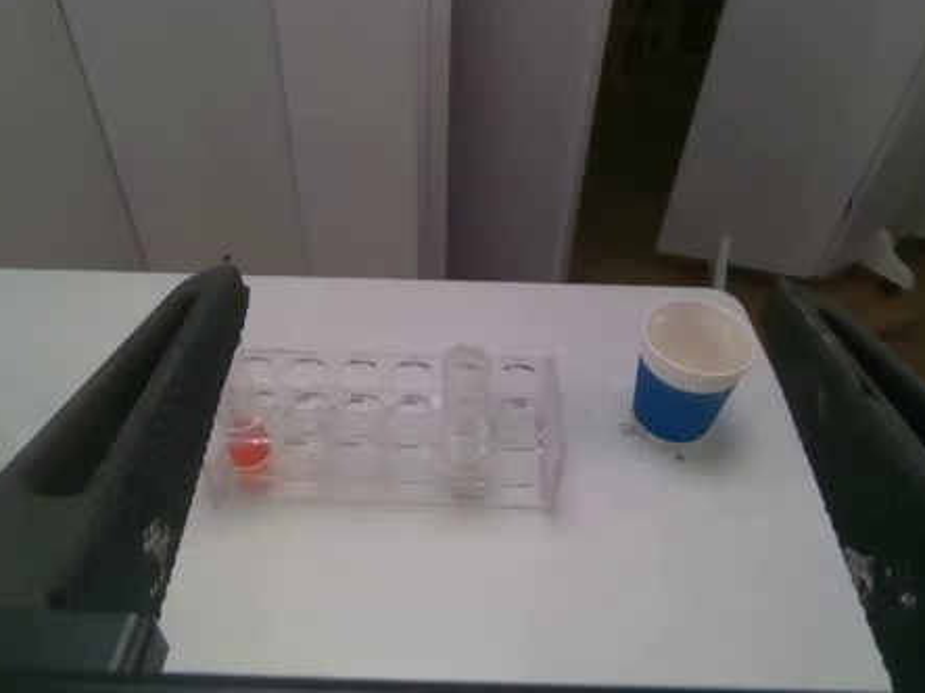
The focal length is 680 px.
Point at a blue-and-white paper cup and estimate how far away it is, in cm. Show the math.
Location: (698, 347)
Opposite edges: (684, 441), (704, 301)
Apparent size = √((704 - 684)² + (441 - 301)²) = 141 px
True size ≈ 10.3 cm
Depth = focal length · true size / apparent size = 680 · 10.3 / 141 = 49.7 cm
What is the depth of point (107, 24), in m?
1.265
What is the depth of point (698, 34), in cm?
257.6
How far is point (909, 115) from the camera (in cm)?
142.1
